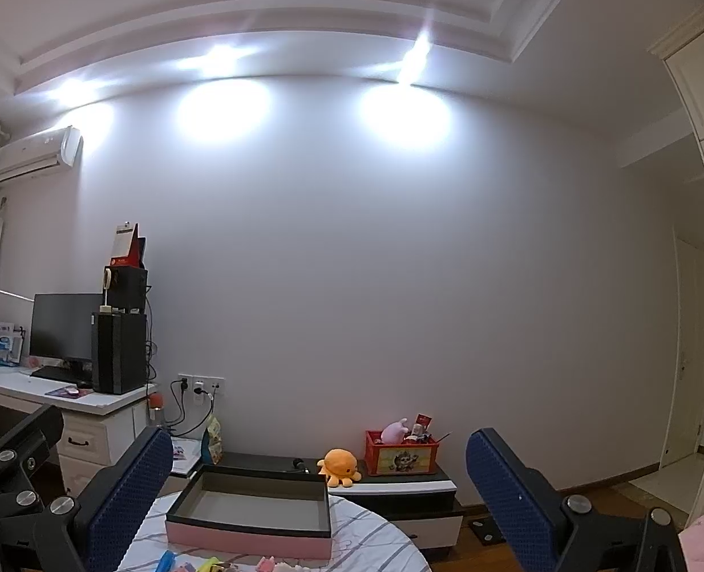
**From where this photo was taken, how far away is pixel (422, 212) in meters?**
1.82

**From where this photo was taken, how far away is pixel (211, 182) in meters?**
1.71

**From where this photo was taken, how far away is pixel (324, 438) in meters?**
1.61

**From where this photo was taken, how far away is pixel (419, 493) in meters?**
1.27

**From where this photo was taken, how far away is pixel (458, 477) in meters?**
1.67

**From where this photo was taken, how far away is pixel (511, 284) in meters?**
1.83

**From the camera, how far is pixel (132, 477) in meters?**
0.07

